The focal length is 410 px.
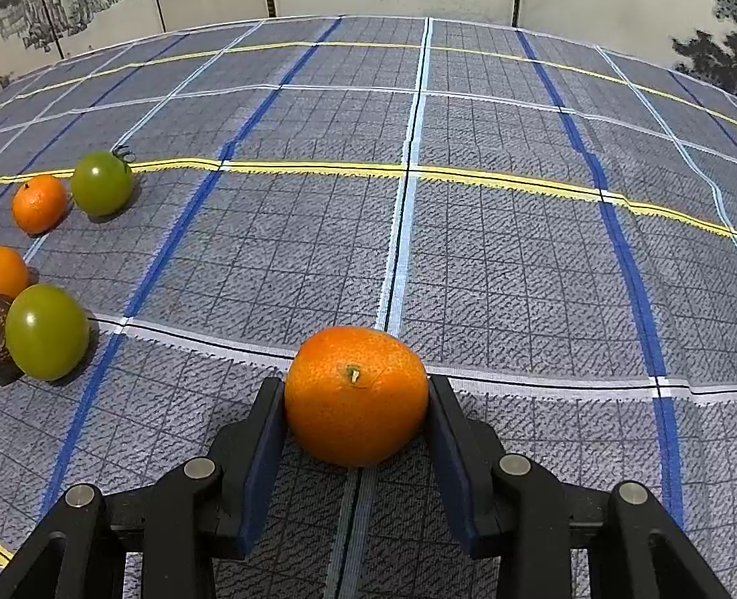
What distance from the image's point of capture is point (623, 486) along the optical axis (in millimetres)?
65

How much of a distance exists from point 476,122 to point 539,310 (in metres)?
0.143

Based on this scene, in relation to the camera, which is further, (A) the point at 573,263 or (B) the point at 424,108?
(B) the point at 424,108

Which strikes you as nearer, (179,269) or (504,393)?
(504,393)

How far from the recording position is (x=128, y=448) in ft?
0.380

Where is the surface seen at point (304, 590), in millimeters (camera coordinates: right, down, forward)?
(-17, 81, 93)

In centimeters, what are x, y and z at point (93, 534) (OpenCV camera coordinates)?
(-4.8, 4.3, 5.2)

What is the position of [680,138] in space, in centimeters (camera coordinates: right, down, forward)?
(25.2, -12.4, 24.0)

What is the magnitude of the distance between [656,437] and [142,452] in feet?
0.573

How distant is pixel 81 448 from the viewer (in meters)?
0.114

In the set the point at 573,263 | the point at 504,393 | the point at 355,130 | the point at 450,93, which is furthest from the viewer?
the point at 450,93

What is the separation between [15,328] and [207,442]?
3.36 inches

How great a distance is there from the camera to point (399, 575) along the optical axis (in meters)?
0.095

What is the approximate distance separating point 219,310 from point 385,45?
1.012 ft

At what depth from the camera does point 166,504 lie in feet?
0.206

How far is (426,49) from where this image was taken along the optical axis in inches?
12.77

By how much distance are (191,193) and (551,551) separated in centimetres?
21.3

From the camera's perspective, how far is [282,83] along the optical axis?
279 mm

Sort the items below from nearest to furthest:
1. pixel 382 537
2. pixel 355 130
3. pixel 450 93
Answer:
pixel 382 537
pixel 355 130
pixel 450 93

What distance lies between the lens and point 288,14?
0.694 meters

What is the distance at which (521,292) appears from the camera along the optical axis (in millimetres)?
153

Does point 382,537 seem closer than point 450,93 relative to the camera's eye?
Yes

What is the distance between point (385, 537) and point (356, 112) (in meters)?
0.234
